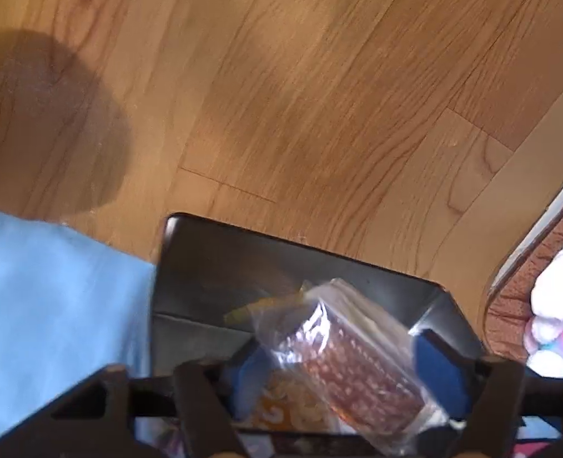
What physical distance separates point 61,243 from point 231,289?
5.04 inches

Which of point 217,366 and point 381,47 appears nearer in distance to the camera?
point 217,366

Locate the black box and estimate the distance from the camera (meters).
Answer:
(206, 273), 0.235 meters

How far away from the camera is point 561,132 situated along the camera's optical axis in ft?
1.04

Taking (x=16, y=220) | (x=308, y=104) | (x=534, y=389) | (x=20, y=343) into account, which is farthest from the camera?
(x=308, y=104)

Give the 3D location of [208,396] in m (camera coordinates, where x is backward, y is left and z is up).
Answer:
(-0.084, 0.017, -0.036)

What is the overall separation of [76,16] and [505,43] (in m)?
0.33

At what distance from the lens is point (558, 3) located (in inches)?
9.52

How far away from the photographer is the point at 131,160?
0.30 m

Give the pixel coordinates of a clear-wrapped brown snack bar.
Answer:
(356,357)

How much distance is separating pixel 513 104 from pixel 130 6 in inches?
12.49

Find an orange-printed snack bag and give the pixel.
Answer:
(283, 404)

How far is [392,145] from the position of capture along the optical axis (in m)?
0.33

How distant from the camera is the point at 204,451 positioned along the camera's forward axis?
0.06 metres

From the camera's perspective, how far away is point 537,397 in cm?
7.8

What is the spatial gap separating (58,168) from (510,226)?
0.42 m

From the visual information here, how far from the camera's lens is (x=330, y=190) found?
0.35 m

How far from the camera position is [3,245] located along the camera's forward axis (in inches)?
9.14

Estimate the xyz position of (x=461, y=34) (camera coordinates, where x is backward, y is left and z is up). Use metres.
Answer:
(-0.270, -0.131, 0.151)

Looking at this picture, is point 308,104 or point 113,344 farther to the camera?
point 308,104
